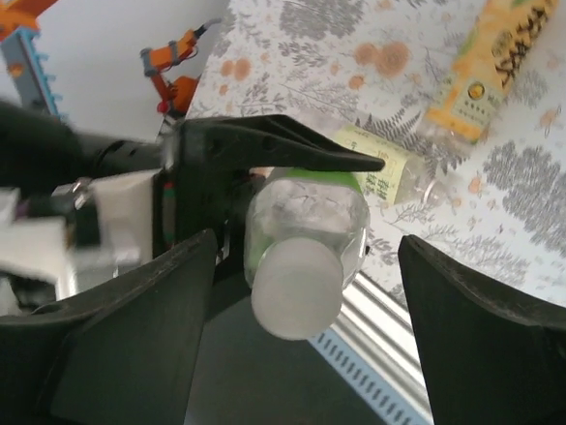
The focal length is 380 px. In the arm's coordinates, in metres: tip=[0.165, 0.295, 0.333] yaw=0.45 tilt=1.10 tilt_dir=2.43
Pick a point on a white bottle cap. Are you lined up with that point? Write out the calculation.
White bottle cap: at (295, 285)
Going straight down, the gripper lands at: (307, 240)
Error right in the image ≈ 0.008 m, ignoring height (the point only appears left of the landing spot because of the viewpoint)
Error up in the image ≈ -0.015 m
Image right, in the arm's axes = (cos(yaw), sin(yaw)) = (cos(0.45), sin(0.45)) = (0.900, 0.435)
Image up, in the arm's axes = (-sin(yaw), cos(yaw)) = (-0.435, 0.900)
Move = error right × image right + error up × image up = 0.008 × (0.900, 0.435) + (-0.015) × (-0.435, 0.900) = (0.014, -0.010) m
Target = tip + move = (0.165, 0.295) + (0.014, -0.010) = (0.179, 0.285) m
Length of the move = √(0.014² + (-0.010)²) = 0.017 m
Lined up (within 0.02 m)? 0.017 < 0.02, so yes
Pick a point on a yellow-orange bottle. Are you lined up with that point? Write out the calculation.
Yellow-orange bottle: at (493, 52)
Going straight down, the gripper lands at: (307, 240)
Error right in the image ≈ 0.019 m
Error up in the image ≈ 0.170 m
Image right, in the arm's axes = (cos(yaw), sin(yaw)) = (cos(0.45), sin(0.45)) = (0.900, 0.435)
Image up, in the arm's axes = (-sin(yaw), cos(yaw)) = (-0.435, 0.900)
Move = error right × image right + error up × image up = 0.019 × (0.900, 0.435) + 0.170 × (-0.435, 0.900) = (-0.057, 0.161) m
Target = tip + move = (0.165, 0.295) + (-0.057, 0.161) = (0.108, 0.456) m
Length of the move = √((-0.057)² + 0.161²) = 0.171 m
Lined up (within 0.02 m)? 0.171 ≥ 0.02, so no
